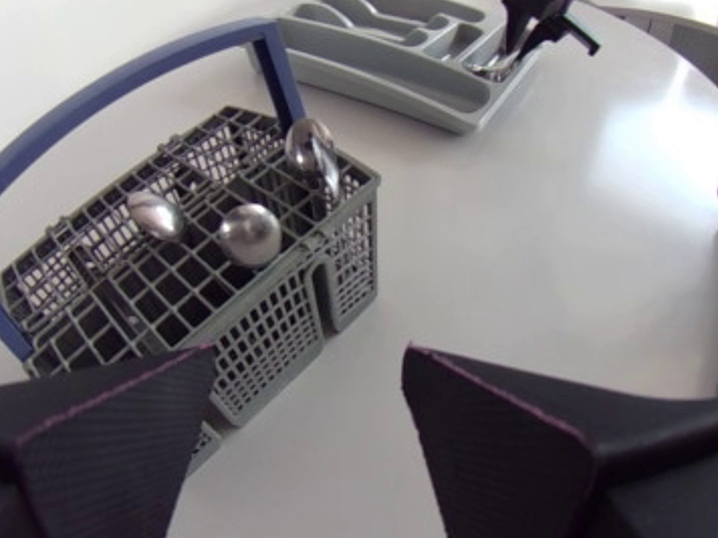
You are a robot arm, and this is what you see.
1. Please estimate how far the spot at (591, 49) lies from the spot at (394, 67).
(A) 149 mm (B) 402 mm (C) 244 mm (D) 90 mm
(C) 244 mm
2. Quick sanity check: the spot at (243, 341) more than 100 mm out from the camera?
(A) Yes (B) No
(A) Yes
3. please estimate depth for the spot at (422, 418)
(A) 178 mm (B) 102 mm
(B) 102 mm
